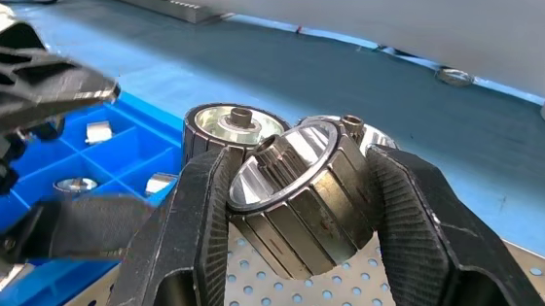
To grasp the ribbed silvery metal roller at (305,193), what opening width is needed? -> Approximately 3.4 cm.
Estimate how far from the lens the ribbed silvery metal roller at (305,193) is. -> Approximately 8.3 cm.
